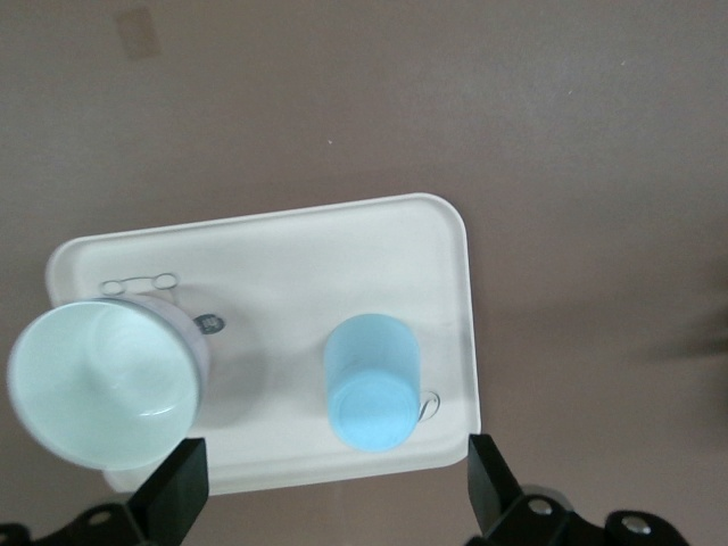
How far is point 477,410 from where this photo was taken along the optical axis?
0.355 metres

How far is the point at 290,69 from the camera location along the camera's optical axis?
11.71 inches

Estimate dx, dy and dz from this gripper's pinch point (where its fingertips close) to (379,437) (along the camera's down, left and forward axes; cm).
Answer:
(3.5, -1.8, 10.5)

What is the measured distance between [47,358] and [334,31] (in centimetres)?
29.5

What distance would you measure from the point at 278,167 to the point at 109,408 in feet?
0.718

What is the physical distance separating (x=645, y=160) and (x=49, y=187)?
42.9 centimetres

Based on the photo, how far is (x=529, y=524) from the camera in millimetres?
98

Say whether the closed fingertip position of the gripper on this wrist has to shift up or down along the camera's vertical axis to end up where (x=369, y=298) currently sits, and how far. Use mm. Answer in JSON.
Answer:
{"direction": "up", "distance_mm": 47}

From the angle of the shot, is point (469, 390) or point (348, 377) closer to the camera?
point (348, 377)

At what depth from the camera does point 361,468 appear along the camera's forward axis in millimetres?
366

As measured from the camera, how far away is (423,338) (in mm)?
341

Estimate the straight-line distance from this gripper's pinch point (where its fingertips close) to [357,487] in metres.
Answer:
0.239

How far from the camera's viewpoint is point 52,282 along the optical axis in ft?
1.058

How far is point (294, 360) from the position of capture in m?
0.343

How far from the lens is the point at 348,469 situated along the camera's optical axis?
1.201ft

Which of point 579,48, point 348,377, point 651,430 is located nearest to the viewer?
point 348,377

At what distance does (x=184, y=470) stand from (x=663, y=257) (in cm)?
35.4

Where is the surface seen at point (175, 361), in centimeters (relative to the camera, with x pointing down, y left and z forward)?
(6.1, 14.1, 32.3)

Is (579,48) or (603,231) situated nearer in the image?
(579,48)

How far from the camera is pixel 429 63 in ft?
0.979

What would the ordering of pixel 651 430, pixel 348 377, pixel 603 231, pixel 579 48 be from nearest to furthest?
pixel 348 377
pixel 579 48
pixel 603 231
pixel 651 430

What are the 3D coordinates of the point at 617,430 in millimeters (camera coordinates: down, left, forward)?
(128, -209, 366)

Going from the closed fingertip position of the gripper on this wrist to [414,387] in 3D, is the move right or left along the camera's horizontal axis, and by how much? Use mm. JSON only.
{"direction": "right", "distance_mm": 40}

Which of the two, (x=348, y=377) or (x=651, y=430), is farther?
(x=651, y=430)

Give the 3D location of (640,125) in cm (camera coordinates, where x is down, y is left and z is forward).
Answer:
(-10.8, -19.5, 31.1)

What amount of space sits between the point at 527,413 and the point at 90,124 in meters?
0.394

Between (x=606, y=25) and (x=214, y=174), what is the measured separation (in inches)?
11.33
